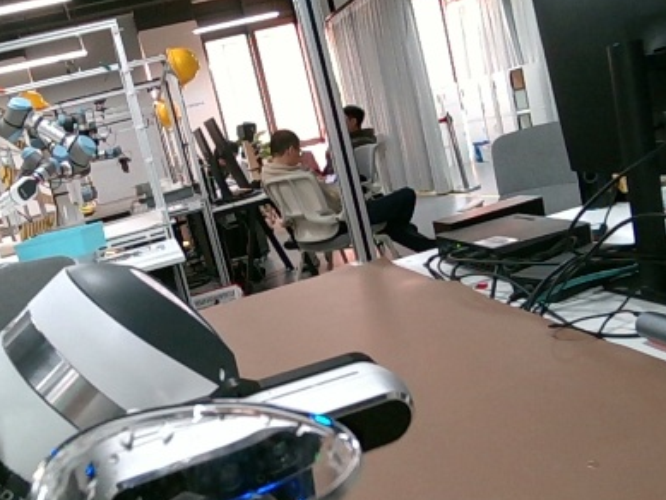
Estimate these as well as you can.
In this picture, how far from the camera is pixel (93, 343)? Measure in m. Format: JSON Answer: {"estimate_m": 0.248}
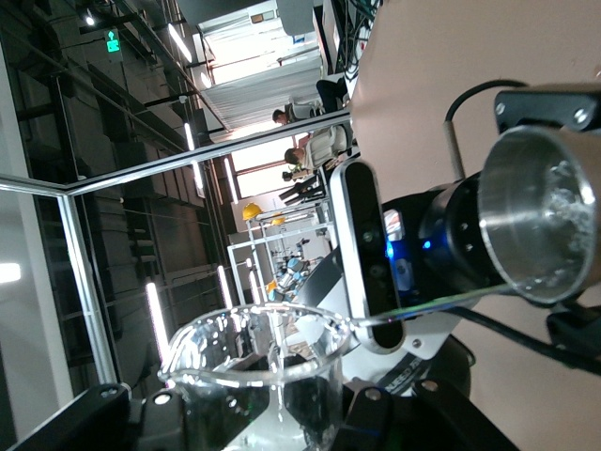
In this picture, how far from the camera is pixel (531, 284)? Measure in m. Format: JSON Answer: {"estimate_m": 0.141}
